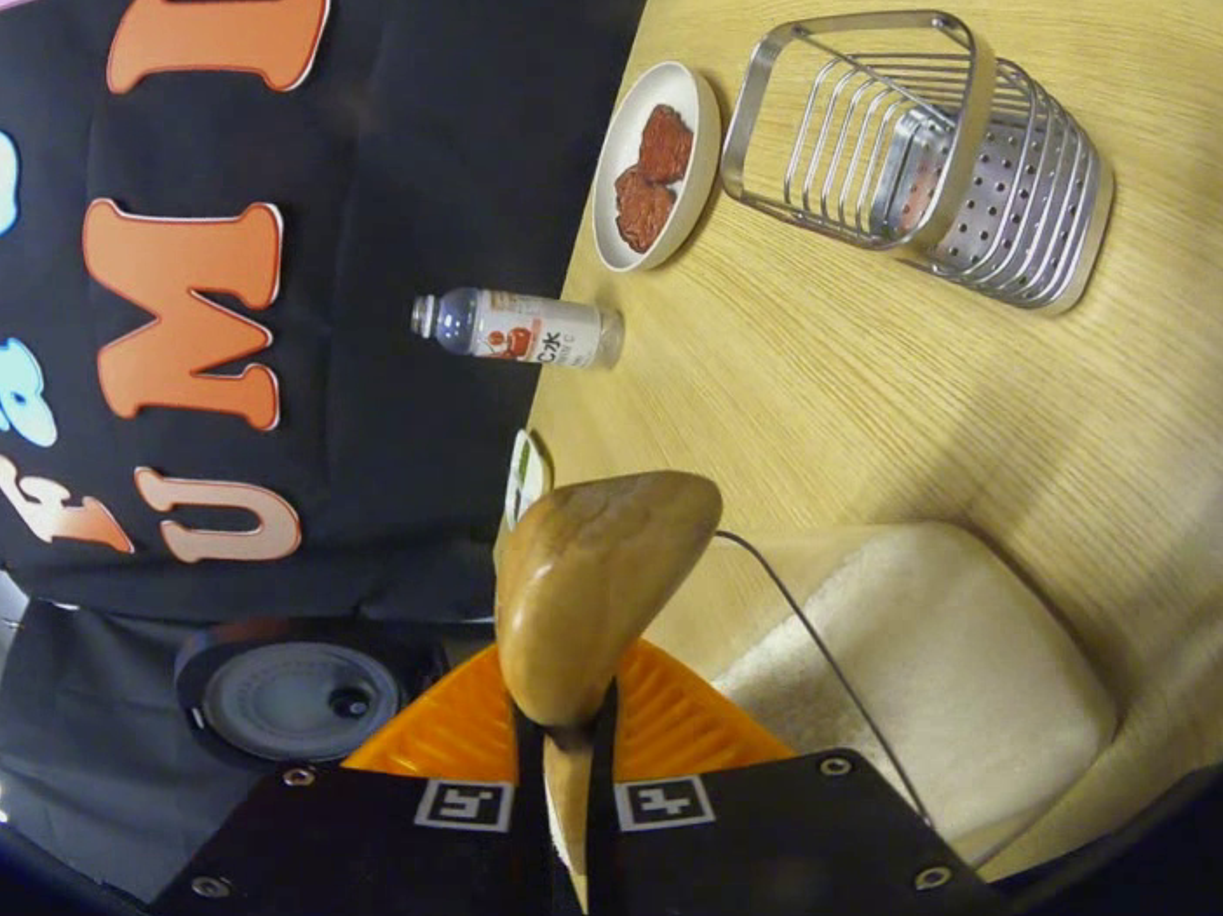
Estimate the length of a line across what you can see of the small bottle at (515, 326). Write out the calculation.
Physical size ~ 17.9 cm
Edge pixels: (414, 313), (621, 341)
Size in the image = sqrt((621 - 414)**2 + (341 - 313)**2) = 209 px
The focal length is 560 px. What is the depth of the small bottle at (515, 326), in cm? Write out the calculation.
Depth = focal length * physical size / size in the image = 560 * 17.9 / 209 = 48.0 cm
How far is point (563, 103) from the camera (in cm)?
58.8
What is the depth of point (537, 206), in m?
0.658
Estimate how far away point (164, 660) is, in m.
0.804
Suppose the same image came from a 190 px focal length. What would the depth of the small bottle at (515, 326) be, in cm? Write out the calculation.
Depth = focal length * physical size / size in the image = 190 * 17.9 / 209 = 16.3 cm
